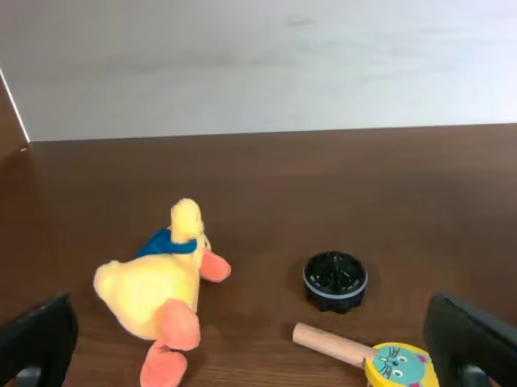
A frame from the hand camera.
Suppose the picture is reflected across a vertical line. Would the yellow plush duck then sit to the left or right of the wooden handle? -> Right.
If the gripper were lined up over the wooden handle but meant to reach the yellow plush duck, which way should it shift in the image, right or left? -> Left.
